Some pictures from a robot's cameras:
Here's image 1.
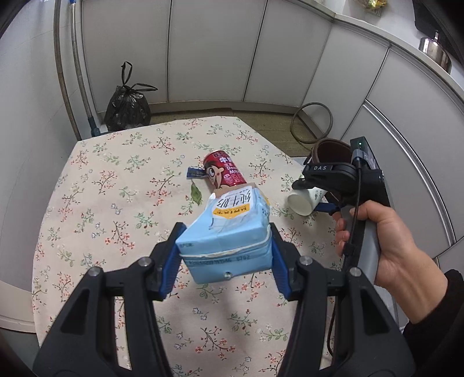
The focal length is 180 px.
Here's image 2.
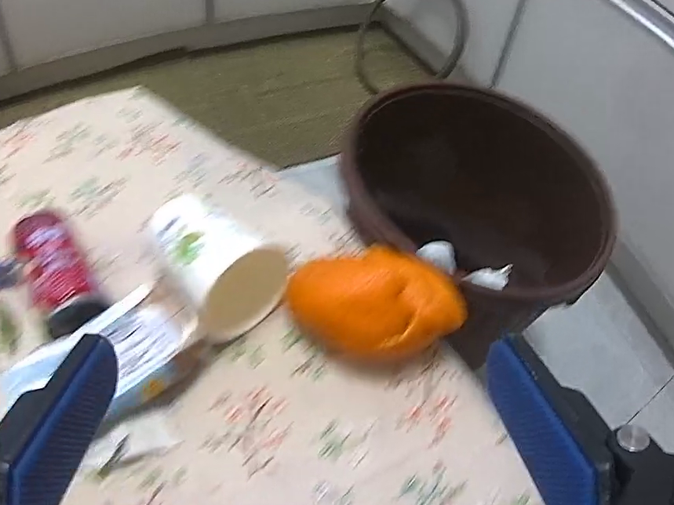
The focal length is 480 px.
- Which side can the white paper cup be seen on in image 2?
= left
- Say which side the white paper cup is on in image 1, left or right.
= right
